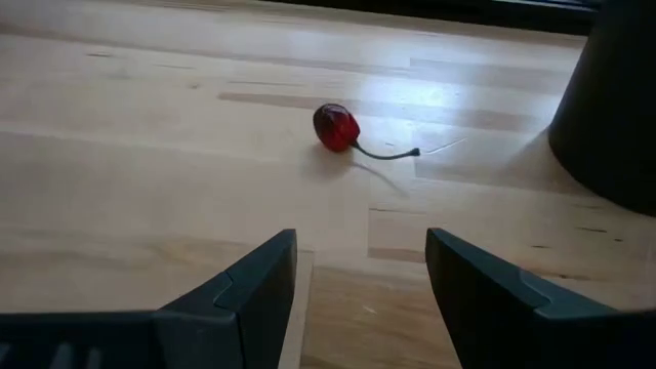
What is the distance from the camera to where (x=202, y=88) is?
0.199 m

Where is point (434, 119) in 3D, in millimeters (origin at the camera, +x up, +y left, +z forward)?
(39, -58, 197)

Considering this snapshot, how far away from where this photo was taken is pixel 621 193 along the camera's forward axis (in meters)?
0.158

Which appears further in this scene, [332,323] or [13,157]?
[13,157]

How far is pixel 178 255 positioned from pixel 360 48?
18.9 cm

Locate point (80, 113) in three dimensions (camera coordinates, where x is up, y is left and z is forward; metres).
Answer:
(0.039, 0.138, 0.178)

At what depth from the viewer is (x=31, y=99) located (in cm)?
18.2

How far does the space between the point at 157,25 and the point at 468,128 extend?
0.232m

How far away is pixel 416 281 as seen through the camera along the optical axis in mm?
130

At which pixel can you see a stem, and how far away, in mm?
(390, 157), 173 mm

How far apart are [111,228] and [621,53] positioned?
0.711 ft

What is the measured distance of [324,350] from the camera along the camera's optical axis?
0.366 ft

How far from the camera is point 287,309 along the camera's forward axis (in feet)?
0.302

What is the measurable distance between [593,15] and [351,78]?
0.227 meters

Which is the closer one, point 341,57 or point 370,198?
point 370,198

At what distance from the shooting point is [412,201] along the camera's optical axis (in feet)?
0.511

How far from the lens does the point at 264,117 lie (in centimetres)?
18.7

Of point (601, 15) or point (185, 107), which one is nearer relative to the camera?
point (601, 15)
